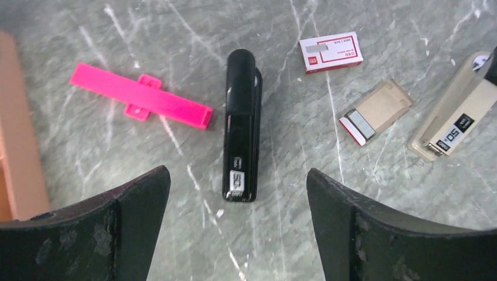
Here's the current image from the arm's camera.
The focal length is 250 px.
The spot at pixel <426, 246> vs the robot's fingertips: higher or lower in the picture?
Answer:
lower
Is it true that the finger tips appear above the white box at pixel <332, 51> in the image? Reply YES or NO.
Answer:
NO
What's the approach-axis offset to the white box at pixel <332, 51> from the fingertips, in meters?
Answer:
0.186
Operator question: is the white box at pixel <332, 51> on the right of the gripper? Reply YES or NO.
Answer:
YES
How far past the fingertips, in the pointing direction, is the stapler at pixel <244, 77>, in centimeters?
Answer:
11.5
